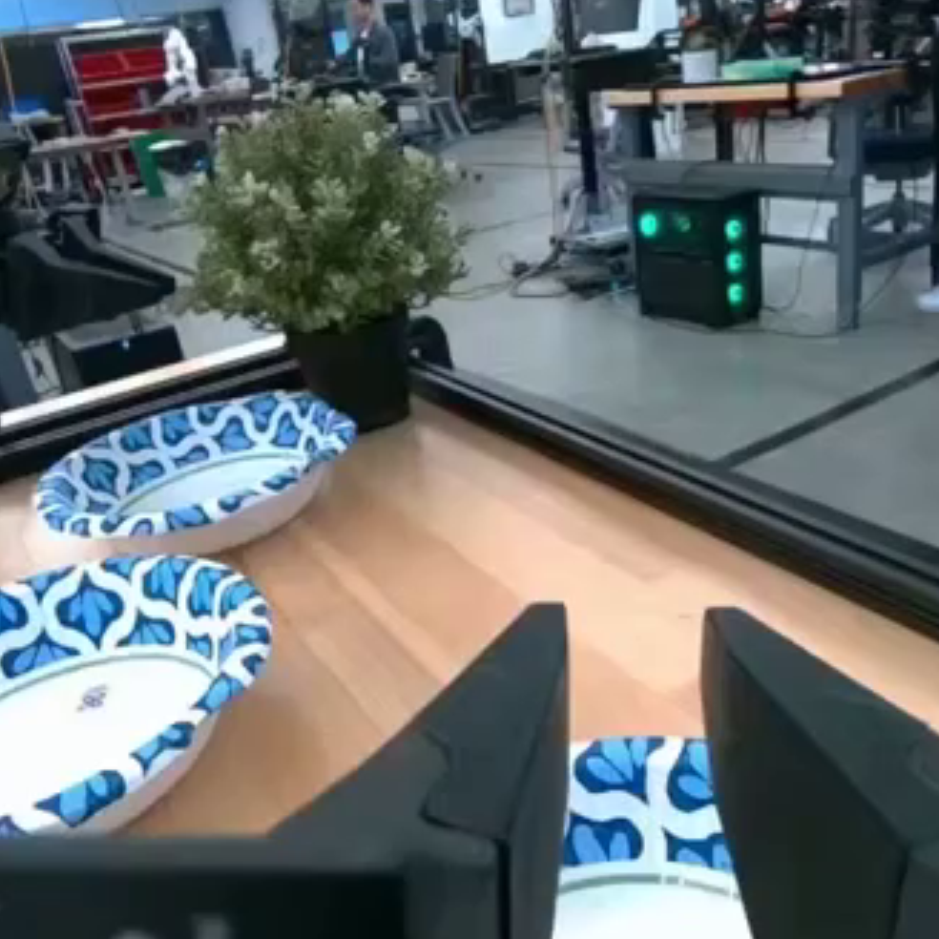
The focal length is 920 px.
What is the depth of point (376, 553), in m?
0.494
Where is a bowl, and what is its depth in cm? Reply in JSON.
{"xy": [15, 722], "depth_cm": 37.2}
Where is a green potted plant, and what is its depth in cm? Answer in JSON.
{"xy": [333, 239], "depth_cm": 56.5}
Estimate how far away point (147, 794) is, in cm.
30.8
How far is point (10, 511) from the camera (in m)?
0.617
